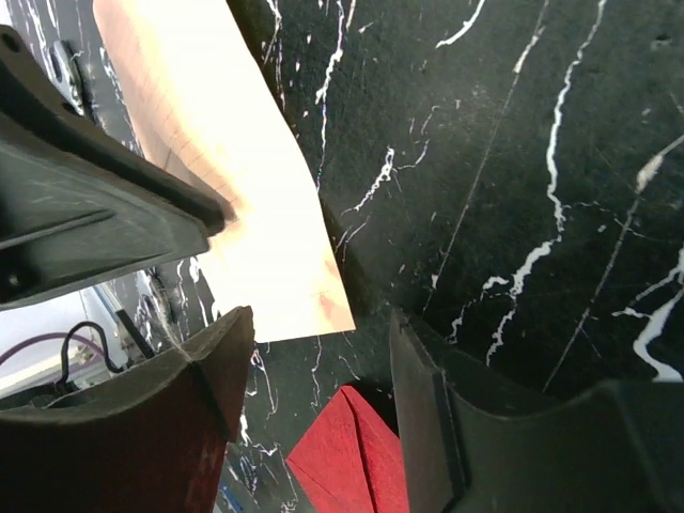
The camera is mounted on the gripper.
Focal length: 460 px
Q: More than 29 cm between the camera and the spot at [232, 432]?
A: no
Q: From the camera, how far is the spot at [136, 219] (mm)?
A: Its depth is about 170 mm.
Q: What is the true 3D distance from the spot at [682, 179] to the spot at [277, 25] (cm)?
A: Roughly 12.4 cm.
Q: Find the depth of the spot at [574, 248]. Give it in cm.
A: That's 10.1 cm.
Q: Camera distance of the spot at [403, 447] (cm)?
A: 11.4 cm.
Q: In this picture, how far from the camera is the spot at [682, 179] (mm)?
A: Its depth is about 82 mm.
